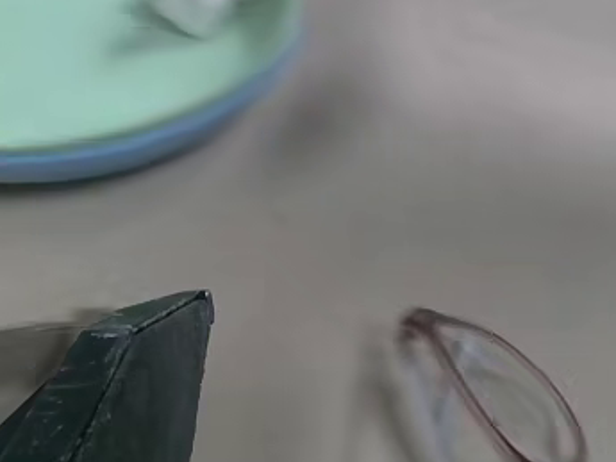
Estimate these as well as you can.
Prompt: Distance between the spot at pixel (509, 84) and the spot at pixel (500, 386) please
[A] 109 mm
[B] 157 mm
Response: [B] 157 mm

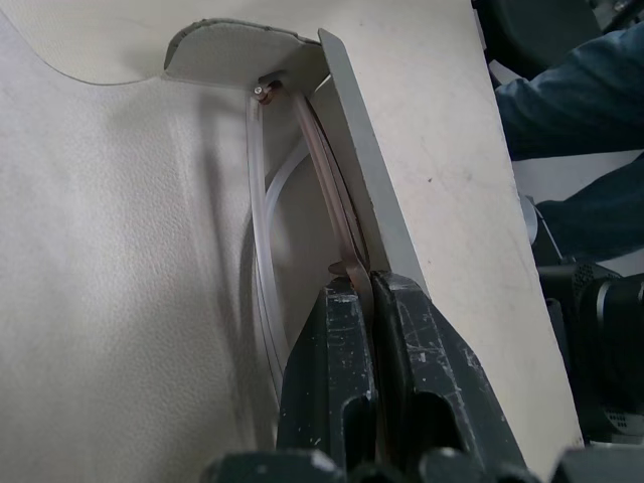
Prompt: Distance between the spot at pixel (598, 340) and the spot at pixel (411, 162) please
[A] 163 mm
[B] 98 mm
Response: [A] 163 mm

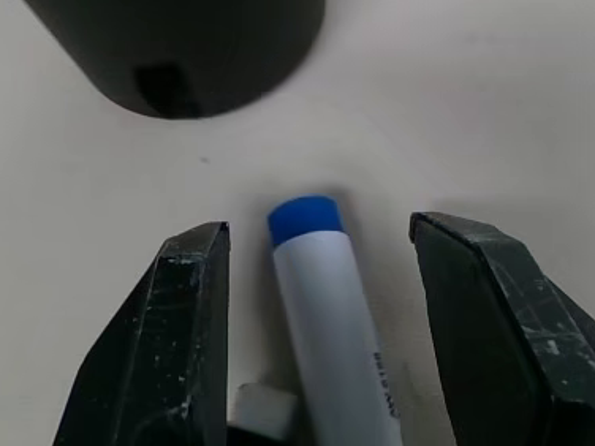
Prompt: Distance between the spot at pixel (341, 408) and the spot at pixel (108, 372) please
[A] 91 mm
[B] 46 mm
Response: [B] 46 mm

